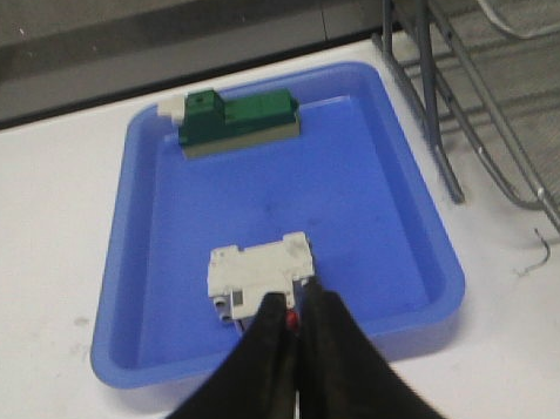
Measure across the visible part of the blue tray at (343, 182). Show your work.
Physical size: about 25.7 cm
Edge pixels: (108, 252), (424, 186)
Size in pixels = sqrt((424 - 108)^2 + (252 - 186)^2) = 323 px
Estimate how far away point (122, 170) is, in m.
0.54
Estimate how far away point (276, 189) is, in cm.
52.5
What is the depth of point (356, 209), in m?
0.49
